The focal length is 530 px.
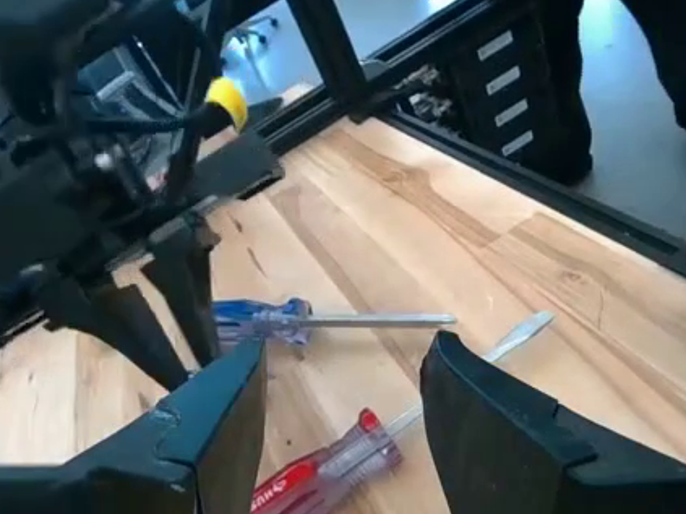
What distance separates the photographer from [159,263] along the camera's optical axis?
0.766 feet

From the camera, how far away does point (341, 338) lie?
1.098 ft

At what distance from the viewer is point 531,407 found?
2.92 inches

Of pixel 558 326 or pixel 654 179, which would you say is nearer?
pixel 558 326

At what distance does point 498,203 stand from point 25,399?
0.416m

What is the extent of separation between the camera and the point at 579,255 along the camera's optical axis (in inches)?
12.18

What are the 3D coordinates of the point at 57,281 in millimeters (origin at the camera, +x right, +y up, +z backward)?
(-129, -11, -227)

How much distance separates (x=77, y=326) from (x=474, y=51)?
0.528 metres

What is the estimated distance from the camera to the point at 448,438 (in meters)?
0.094

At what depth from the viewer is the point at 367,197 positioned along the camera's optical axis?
1.466ft

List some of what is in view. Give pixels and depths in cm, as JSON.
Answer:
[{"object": "red-handled screwdriver", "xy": [323, 466], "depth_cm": 24.3}, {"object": "blue-handled screwdriver", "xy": [268, 316], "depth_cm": 34.4}]

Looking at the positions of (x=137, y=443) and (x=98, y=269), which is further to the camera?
(x=98, y=269)

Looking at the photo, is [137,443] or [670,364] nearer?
[137,443]

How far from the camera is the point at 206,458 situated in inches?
2.35

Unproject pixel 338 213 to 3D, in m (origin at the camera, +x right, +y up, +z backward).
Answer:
(-0.005, 0.037, -0.446)

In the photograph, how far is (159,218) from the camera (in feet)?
0.762

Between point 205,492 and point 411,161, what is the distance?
1.390 ft

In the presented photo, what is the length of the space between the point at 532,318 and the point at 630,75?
185.4 centimetres
